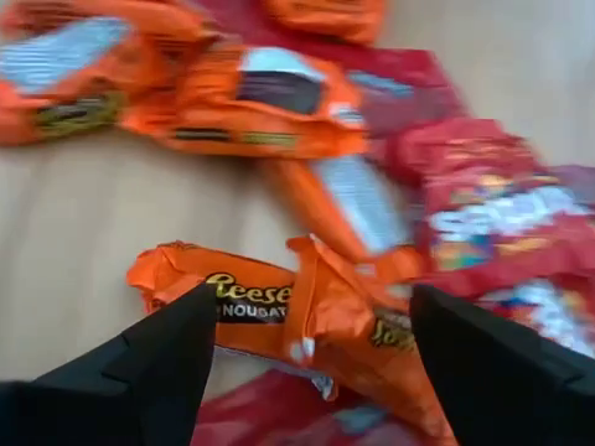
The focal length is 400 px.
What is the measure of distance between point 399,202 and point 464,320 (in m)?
0.078

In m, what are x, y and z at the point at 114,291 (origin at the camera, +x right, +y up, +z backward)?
(-0.057, -0.021, -0.122)

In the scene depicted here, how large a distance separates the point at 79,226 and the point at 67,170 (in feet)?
0.070

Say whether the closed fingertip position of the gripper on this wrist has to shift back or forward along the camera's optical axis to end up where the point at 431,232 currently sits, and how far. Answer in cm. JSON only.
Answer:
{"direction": "forward", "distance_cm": 3.4}

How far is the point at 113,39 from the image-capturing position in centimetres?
12.7

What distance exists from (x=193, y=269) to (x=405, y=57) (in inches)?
5.36

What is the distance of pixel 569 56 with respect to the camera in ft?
0.720

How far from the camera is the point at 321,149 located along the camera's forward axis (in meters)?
0.129

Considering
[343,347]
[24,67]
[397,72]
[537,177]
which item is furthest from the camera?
[397,72]

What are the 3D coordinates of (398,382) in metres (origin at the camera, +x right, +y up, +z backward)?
(0.027, -0.043, -0.111)

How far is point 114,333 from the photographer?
0.117 metres

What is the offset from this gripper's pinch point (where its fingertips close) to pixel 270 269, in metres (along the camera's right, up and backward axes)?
(-0.013, 0.006, -0.007)

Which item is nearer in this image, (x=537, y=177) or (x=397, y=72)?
(x=537, y=177)

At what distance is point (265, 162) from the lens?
139 millimetres

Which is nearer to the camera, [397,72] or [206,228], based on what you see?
[206,228]

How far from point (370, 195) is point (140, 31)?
97 mm

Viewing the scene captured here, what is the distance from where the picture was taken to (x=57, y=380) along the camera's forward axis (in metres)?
0.053

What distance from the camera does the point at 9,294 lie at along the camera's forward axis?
0.375 feet

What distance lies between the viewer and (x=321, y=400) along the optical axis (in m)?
0.117

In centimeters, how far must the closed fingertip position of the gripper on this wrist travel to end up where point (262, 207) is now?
4.6

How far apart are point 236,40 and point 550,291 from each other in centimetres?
14.2

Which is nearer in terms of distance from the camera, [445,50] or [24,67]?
[24,67]

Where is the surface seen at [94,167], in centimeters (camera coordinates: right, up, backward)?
(-7.0, 1.9, -13.5)

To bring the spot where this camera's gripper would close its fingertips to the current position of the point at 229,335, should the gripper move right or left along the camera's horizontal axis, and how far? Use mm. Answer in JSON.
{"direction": "left", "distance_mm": 23}

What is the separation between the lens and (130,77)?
5.20 inches

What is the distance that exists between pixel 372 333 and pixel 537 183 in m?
0.087

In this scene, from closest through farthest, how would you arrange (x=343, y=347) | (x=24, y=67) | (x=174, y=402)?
(x=174, y=402), (x=343, y=347), (x=24, y=67)
